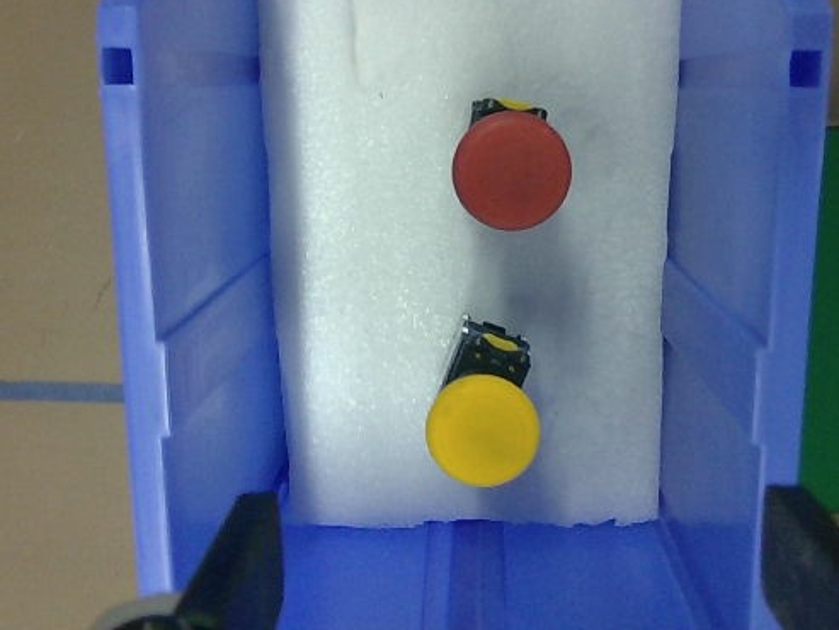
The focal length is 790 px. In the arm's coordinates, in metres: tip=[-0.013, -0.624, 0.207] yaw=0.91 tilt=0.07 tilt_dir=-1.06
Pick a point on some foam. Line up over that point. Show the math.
Foam: pixel (390, 26)
Where the gripper would land: (495, 291)
Gap right in the image ~ -0.041 m
Gap up in the image ~ 0.109 m
Image right, in the arm's axes = (cos(yaw), sin(yaw)) = (cos(0.91), sin(0.91)) = (0.614, 0.790)
Image up, in the arm's axes = (-sin(yaw), cos(yaw)) = (-0.790, 0.614)
Move = gap right * image right + gap up * image up = -0.041 * (0.614, 0.790) + 0.109 * (-0.790, 0.614) = (-0.111, 0.035) m
Target = tip + move = (-0.013, -0.624) + (-0.111, 0.035) = (-0.124, -0.589) m
Length of the move = sqrt((-0.111)**2 + 0.035**2) = 0.116 m
Lined up already (within 0.02 m)? 0.116 >= 0.02, so no
